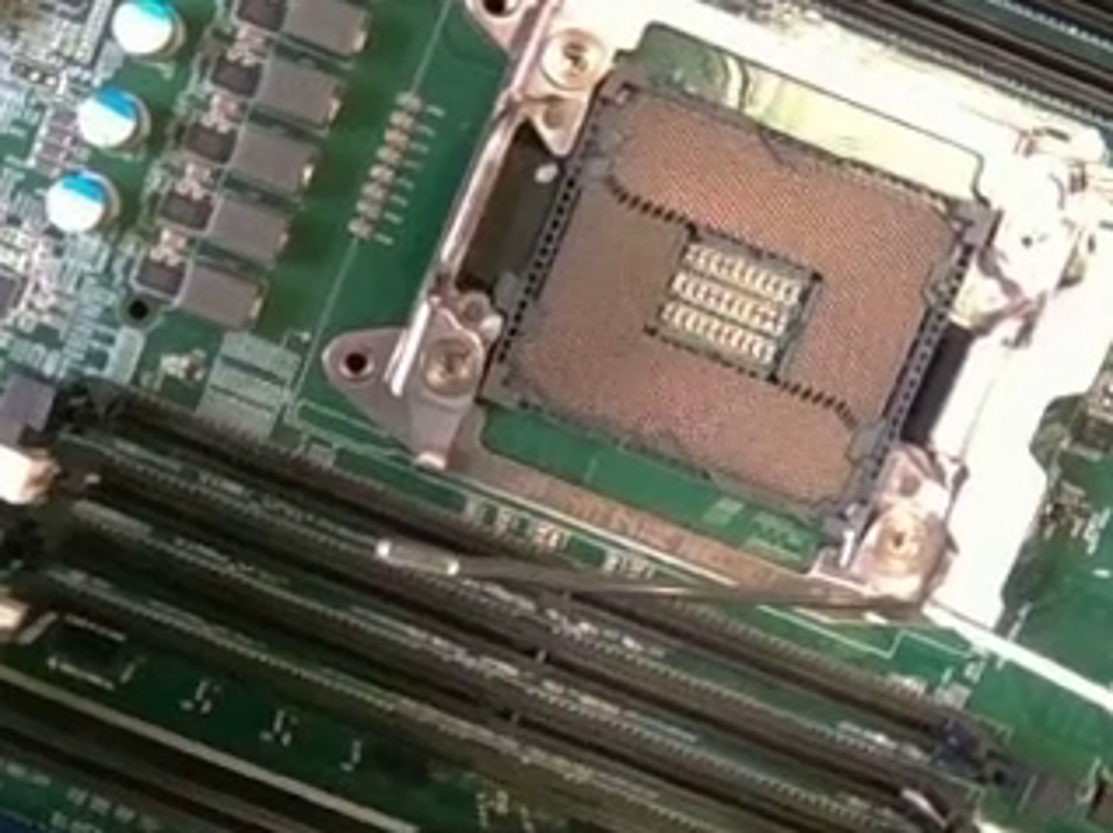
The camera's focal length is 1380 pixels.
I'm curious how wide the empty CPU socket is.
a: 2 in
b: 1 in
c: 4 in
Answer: a: 2 in
